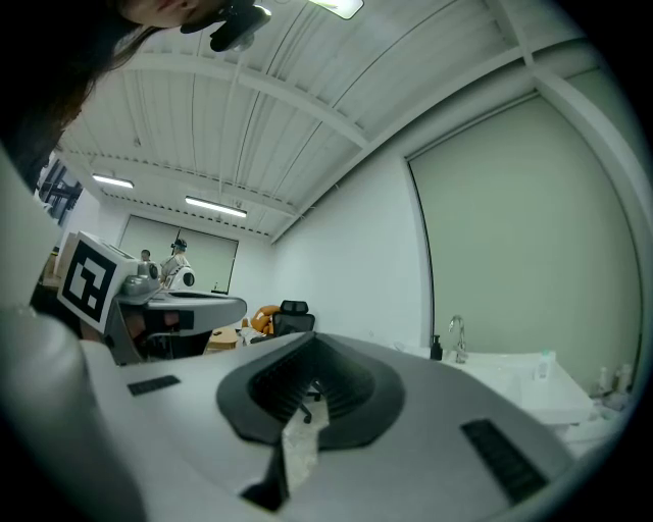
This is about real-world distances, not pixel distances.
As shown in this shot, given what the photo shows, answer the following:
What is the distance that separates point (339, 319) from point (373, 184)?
1.516 meters

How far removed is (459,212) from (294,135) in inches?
74.83

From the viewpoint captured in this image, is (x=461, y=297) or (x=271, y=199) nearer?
(x=461, y=297)

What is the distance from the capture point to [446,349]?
803mm

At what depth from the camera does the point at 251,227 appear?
413.6 cm

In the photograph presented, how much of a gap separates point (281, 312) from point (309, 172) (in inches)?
79.57

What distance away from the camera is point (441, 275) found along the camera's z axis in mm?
977

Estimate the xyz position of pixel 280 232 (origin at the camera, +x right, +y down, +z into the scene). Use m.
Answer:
(-1.140, -0.683, 3.870)

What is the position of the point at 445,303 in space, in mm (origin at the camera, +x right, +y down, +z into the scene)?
(859, 313, 906)

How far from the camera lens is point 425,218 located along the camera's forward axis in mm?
1167

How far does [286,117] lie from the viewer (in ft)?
4.340

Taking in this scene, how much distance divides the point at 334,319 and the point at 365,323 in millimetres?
450

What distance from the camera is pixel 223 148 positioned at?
161.8 centimetres

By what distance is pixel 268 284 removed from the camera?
427.0cm

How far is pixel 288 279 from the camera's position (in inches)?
120.08

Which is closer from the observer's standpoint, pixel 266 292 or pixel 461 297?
pixel 461 297

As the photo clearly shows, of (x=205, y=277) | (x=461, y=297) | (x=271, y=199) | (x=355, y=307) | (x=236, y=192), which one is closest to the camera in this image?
(x=461, y=297)

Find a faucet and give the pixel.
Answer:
[461, 350]
